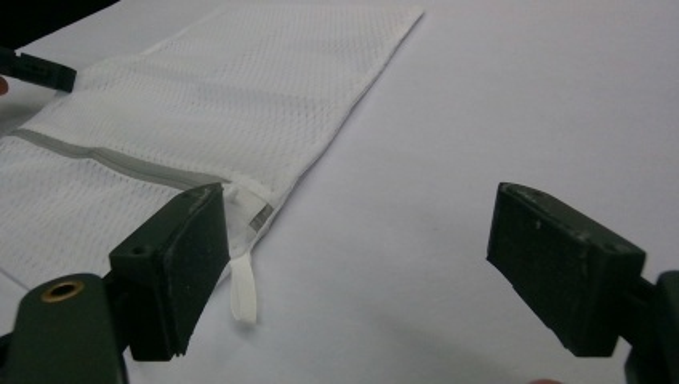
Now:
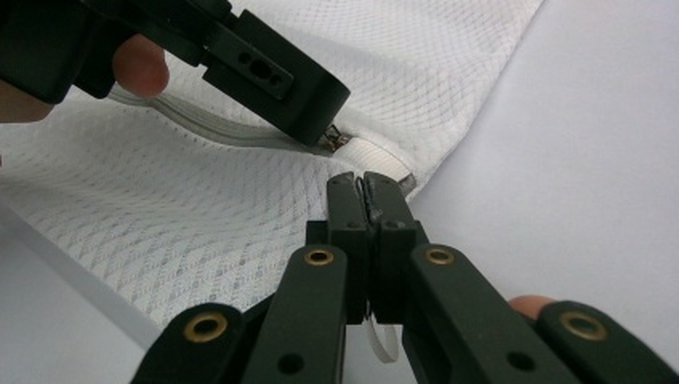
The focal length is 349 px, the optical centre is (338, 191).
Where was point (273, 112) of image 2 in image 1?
moved
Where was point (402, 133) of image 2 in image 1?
[256, 152]
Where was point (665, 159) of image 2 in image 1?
[449, 143]
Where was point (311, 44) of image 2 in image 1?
[215, 95]
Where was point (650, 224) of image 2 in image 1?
[419, 192]
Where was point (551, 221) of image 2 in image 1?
[348, 200]
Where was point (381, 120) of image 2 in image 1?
[246, 145]
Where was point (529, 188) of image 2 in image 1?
[340, 178]
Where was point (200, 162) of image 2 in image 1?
[113, 194]
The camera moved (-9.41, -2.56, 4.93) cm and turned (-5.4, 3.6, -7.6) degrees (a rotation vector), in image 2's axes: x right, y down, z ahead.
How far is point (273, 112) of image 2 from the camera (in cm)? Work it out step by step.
Same point in image 1: it moved, so can't triangulate
Depth by eye ≈ 10.2 cm
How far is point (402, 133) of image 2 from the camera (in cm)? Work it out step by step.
Same point in image 1: (256, 152)
Lens distortion: small
Corrected for the turn = (256, 152) rotated by (5.4, -3.6, 7.6) degrees = (239, 105)
Disparity in x = 239 − 402 = -163 px
Pixels from centre = 239 − 338 = -99 px
Depth = (focal length × move right − pixels from centre × move ahead) ÷ disparity = (349 × (-9.41) − (-99) × 4.93) ÷ (-163) = (-3284.09 − (-488.07)) ÷ (-163) = -2796.02 ÷ (-163) = 17.2 cm
